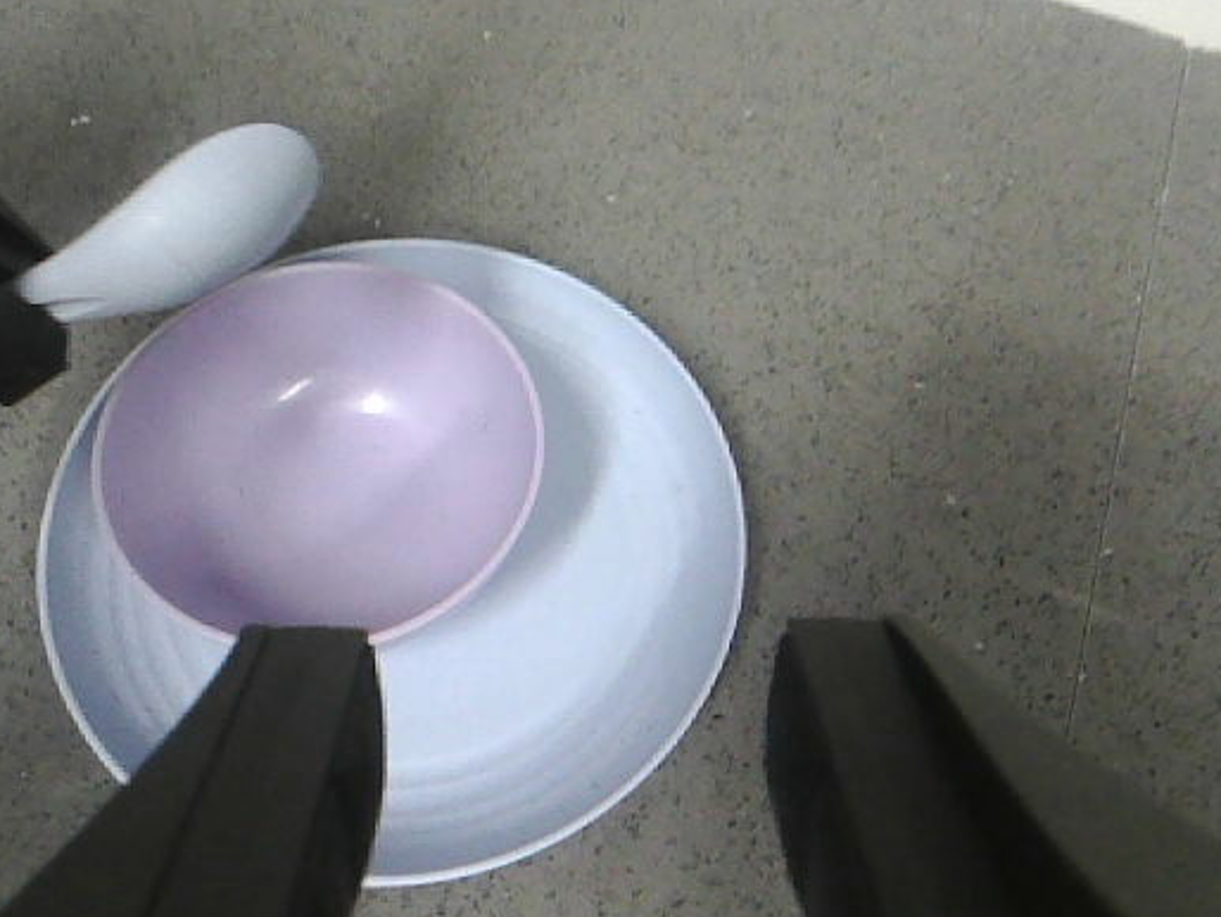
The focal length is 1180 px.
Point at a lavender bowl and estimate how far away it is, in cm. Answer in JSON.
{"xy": [321, 443], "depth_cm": 40.8}
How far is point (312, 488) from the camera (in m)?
0.401
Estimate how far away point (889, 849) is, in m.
0.083
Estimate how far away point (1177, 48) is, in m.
0.574
